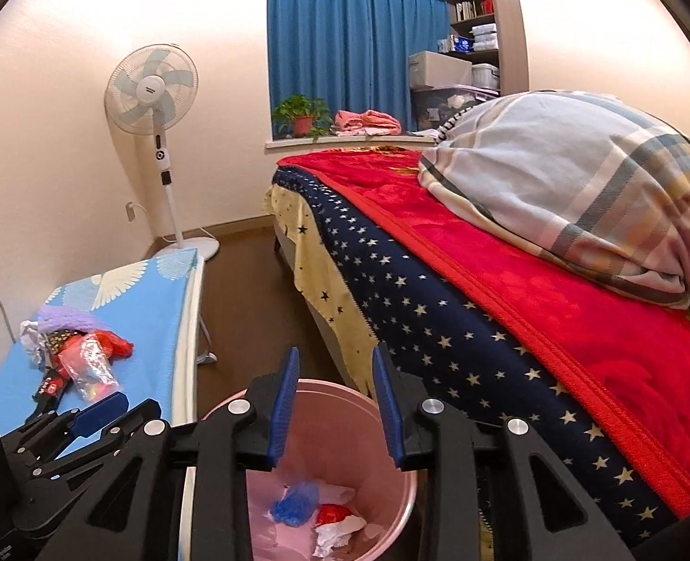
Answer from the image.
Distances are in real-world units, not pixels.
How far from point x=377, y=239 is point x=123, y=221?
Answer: 1.25 m.
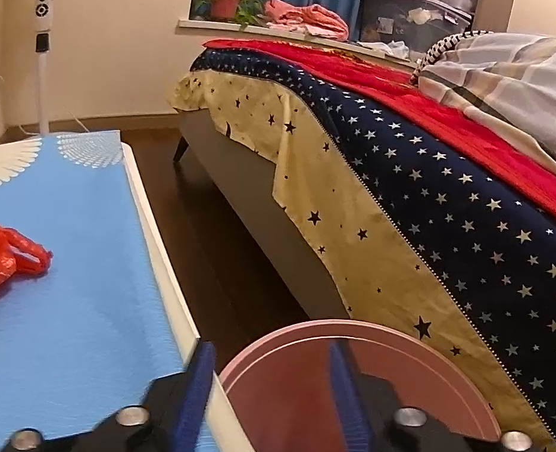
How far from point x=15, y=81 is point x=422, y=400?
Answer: 1.62 m.
